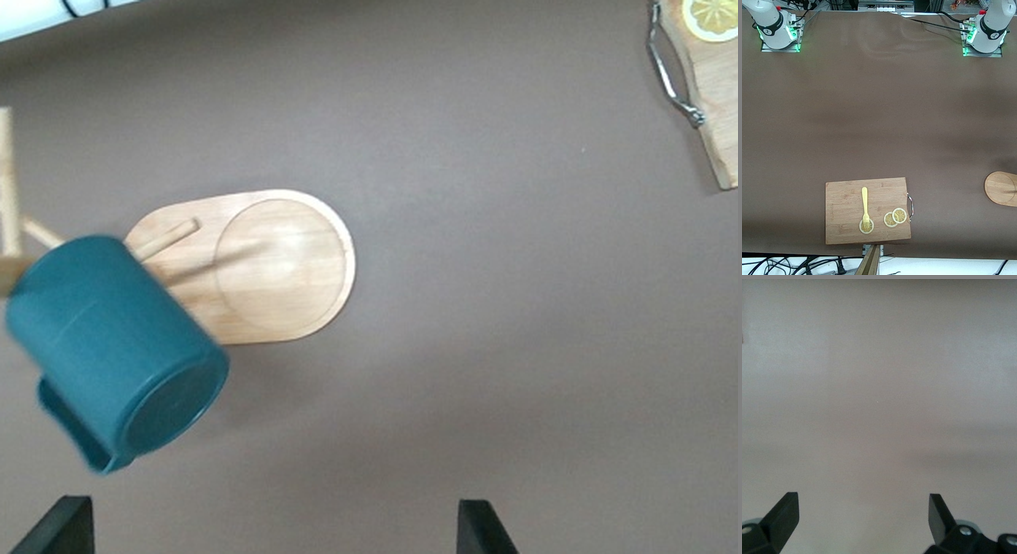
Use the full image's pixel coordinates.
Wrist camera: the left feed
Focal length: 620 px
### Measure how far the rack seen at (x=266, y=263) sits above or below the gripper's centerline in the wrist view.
Up by 4.0 cm

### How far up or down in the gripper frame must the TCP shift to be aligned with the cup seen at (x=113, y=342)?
Up by 1.7 cm

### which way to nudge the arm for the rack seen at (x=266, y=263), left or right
Left

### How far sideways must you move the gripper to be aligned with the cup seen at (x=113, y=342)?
Left by 9.2 cm

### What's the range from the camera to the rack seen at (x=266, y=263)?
55.7 cm

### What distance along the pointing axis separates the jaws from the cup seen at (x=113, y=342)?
14.7 cm

